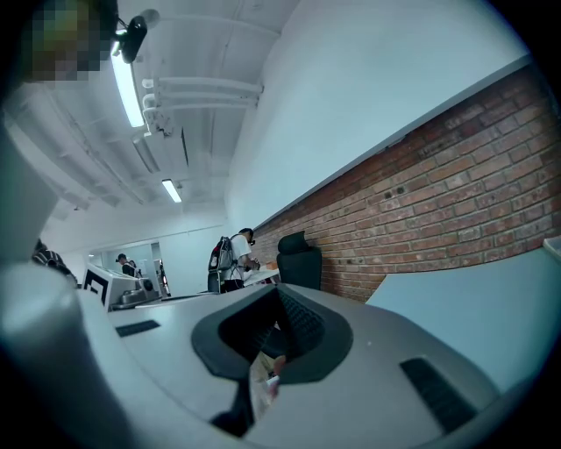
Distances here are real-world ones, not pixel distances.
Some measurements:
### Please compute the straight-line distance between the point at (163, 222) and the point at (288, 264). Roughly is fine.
4.6 m

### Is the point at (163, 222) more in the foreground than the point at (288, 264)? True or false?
false

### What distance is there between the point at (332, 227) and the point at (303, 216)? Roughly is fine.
0.3 m

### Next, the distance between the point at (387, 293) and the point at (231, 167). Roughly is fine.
3.3 m

